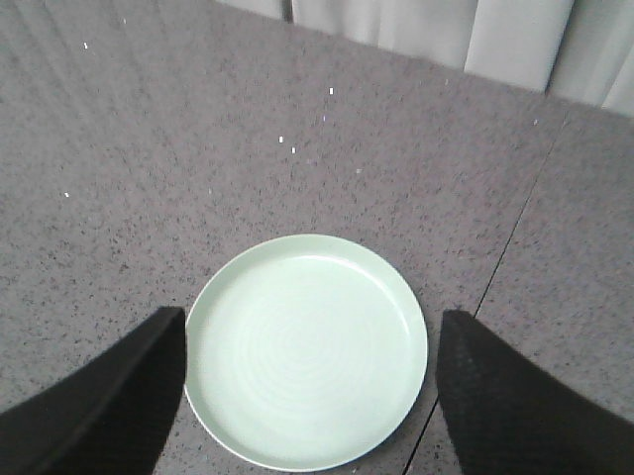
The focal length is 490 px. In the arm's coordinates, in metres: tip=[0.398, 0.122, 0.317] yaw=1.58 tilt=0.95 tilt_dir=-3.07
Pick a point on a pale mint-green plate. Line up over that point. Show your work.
Pale mint-green plate: pixel (307, 335)
Where the gripper would land: (341, 472)
Offset right in the image ≈ -0.025 m
Offset up in the image ≈ 0.100 m
Image right, in the arm's axes = (cos(yaw), sin(yaw)) = (cos(1.58), sin(1.58)) = (-0.009, 1.000)
Image up, in the arm's axes = (-sin(yaw), cos(yaw)) = (-1.000, -0.009)
Move = offset right × image right + offset up × image up = -0.025 × (-0.009, 1.000) + 0.100 × (-1.000, -0.009) = (-0.100, -0.026) m
New position = tip + move = (0.398, 0.122) + (-0.100, -0.026) = (0.298, 0.096) m
Length of the move = √((-0.100)² + (-0.026)²) = 0.103 m
Lined up to begin with (within 0.02 m)? 0.103 ≥ 0.02, so no
